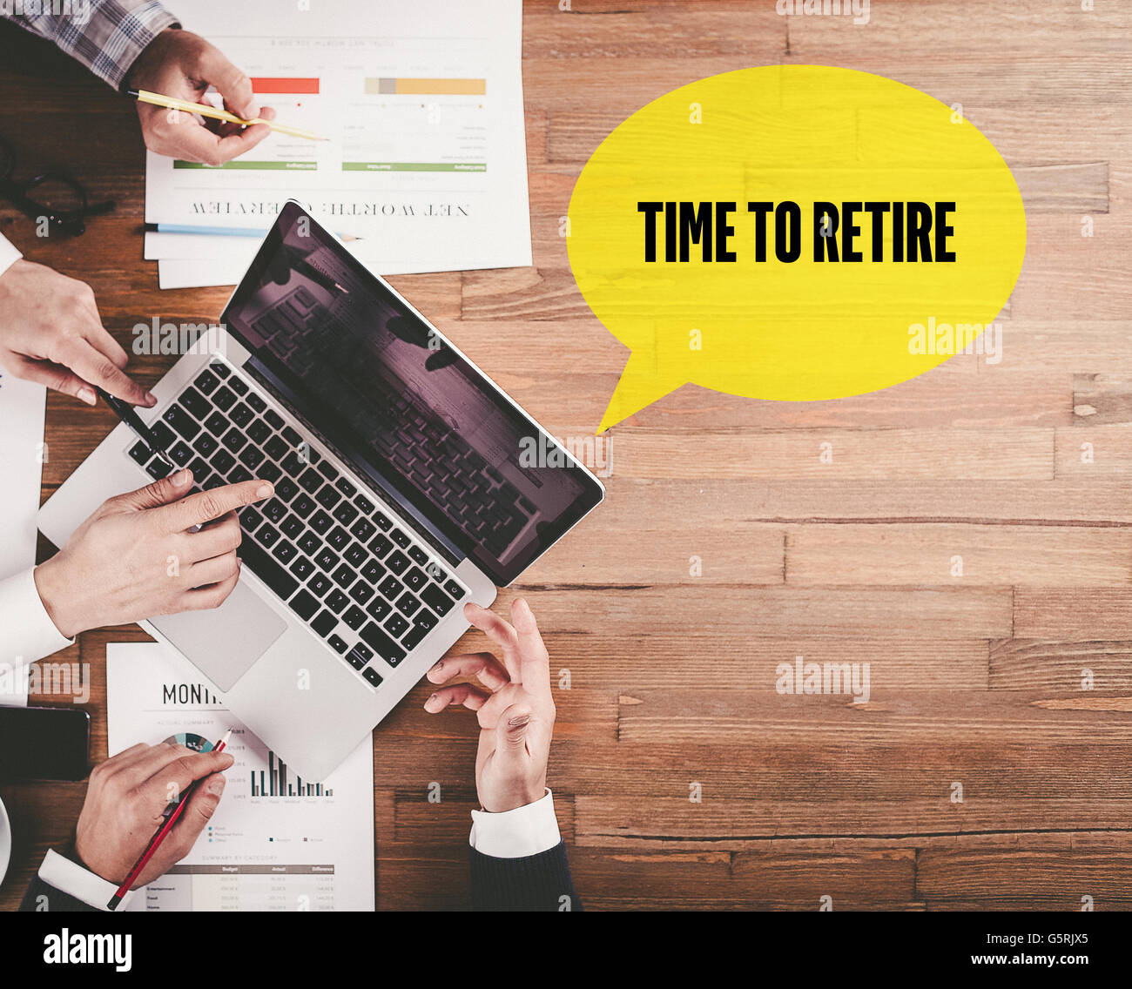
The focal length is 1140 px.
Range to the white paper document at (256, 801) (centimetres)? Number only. 93.0
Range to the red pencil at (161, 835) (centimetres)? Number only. 90.3
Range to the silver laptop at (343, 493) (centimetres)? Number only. 90.0
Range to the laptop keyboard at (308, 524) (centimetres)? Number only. 90.1
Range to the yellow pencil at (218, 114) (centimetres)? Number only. 92.0
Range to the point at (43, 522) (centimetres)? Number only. 91.6
